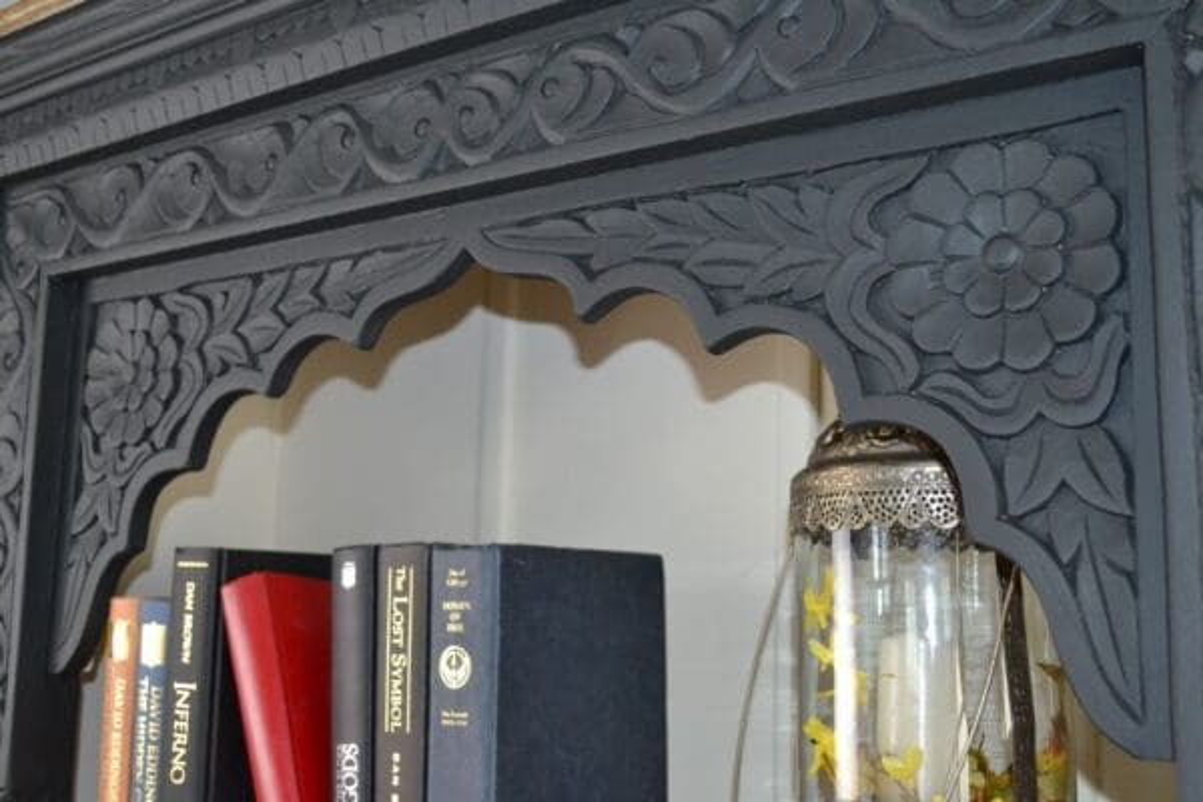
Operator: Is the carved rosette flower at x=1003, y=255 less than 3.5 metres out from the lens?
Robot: yep
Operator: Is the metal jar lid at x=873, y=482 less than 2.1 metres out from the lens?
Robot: yep
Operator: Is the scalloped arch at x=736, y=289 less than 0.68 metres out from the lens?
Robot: nope
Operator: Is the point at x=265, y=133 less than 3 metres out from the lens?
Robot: yep
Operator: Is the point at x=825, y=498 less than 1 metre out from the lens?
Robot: nope
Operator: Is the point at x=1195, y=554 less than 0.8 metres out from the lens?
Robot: nope
